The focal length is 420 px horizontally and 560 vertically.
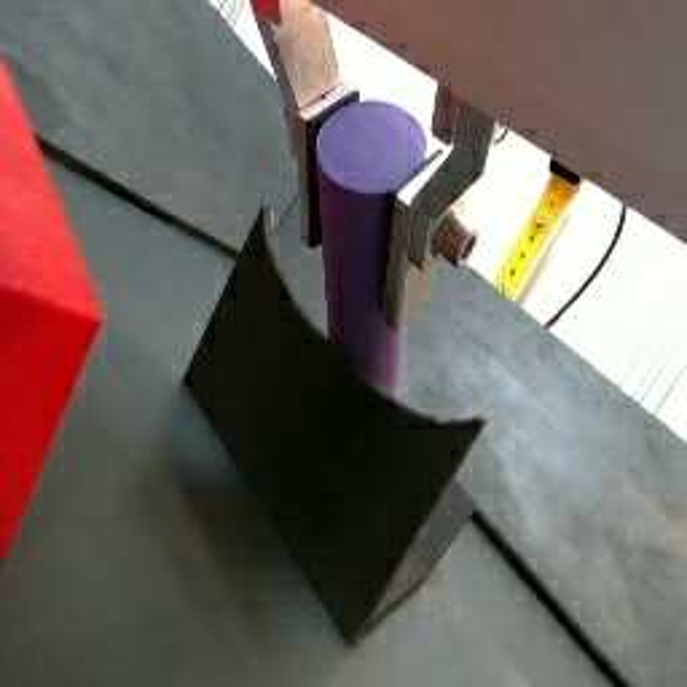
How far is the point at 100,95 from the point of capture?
33.9 cm

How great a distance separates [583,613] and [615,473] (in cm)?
10.8

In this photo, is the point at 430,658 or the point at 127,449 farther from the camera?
the point at 430,658

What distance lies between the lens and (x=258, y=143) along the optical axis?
19.94 inches

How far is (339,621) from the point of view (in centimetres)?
14.8

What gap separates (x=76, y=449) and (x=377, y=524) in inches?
3.89

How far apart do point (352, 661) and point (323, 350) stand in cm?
8.3

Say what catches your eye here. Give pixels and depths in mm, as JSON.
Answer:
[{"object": "fixture", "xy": [323, 470], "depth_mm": 159}, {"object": "rod", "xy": [358, 256], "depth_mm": 127}]

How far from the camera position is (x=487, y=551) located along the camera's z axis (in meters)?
0.313

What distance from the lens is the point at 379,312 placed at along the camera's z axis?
143 mm

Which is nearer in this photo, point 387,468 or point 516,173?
point 387,468

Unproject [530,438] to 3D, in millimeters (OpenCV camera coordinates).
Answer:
(176, 63, 378)

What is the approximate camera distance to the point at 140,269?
0.269 metres

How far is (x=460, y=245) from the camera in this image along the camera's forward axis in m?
0.106

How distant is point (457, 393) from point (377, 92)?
1.515ft

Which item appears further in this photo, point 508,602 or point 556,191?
point 556,191

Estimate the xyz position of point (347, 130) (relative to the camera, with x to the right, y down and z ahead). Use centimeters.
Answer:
(0.4, -4.7, 12.3)

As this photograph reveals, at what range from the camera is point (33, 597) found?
0.091m
